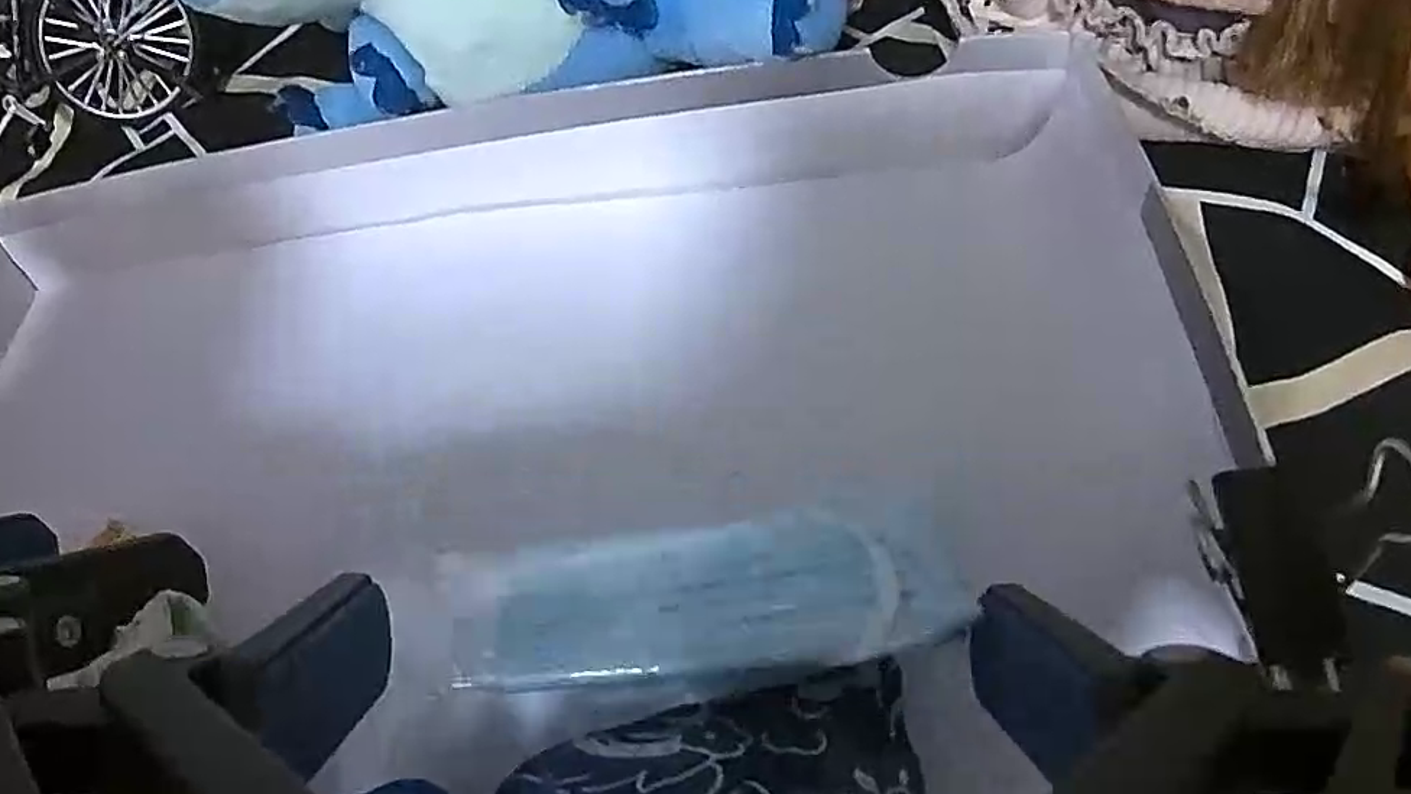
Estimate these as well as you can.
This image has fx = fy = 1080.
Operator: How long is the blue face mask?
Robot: roughly 83 mm
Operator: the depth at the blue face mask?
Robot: roughly 164 mm
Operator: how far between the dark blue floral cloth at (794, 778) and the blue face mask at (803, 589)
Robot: roughly 34 mm
